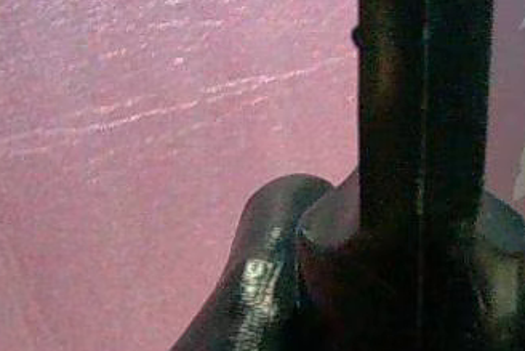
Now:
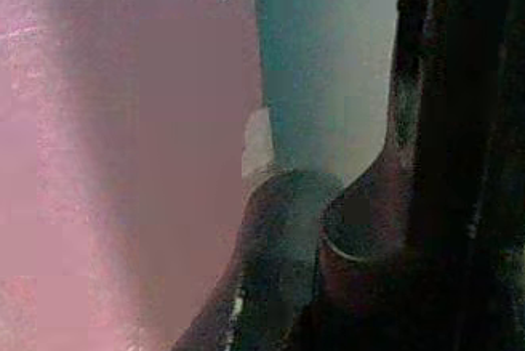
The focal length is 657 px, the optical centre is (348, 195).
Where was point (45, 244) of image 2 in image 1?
hidden
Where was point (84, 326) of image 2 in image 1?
hidden
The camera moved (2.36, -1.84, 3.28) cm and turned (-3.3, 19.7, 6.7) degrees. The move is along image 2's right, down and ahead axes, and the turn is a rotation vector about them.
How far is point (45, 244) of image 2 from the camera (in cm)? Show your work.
Match in image 1: hidden, so can't triangulate
Depth by eye: about 27.1 cm
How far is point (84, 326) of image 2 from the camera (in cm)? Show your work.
Match in image 1: hidden, so can't triangulate
Depth by eye: about 30.1 cm
